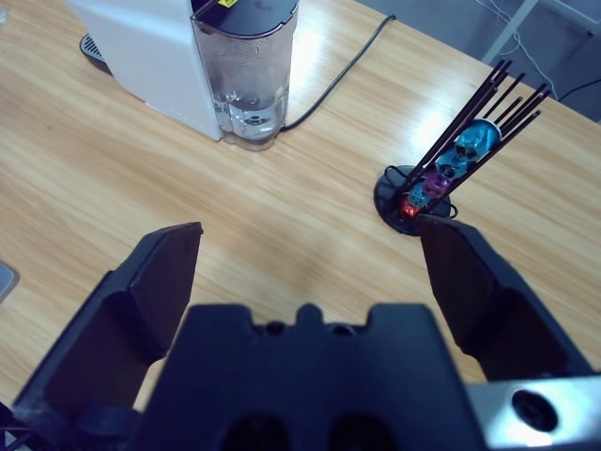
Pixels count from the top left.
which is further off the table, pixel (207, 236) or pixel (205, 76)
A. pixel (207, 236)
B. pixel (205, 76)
B.
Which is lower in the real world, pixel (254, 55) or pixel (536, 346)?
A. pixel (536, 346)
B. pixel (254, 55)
B.
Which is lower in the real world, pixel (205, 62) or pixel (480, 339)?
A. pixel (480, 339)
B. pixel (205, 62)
B.
